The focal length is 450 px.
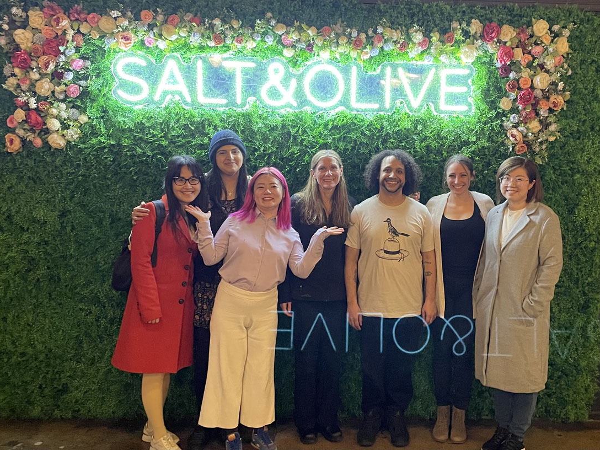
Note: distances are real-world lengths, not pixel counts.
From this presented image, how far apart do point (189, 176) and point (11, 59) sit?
4.94 ft

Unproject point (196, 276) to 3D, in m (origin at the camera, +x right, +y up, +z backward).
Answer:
(-0.62, -0.31, -2.69)

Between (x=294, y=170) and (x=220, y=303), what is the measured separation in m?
1.03

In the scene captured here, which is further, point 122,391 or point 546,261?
point 122,391

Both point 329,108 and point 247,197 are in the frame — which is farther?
point 329,108

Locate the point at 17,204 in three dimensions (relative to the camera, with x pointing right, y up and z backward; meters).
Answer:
(-1.84, 0.13, -2.93)

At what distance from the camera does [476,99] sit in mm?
3049

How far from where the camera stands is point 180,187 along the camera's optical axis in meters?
2.54

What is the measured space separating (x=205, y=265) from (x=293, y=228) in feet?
1.84

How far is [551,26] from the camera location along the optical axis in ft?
9.88

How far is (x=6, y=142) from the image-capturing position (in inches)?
114

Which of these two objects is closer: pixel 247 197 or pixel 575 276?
pixel 247 197

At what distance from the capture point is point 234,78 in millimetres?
3008

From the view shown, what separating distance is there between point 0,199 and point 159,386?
162 centimetres

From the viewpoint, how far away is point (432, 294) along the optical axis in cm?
274

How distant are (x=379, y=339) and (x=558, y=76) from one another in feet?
6.91

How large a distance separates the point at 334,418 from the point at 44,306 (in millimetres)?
2026

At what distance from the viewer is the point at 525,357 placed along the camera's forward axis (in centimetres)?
261

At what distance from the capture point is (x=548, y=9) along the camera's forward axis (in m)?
3.02

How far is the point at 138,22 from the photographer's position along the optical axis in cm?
294

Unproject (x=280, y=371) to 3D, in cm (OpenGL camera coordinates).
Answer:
(-13, -99, -304)
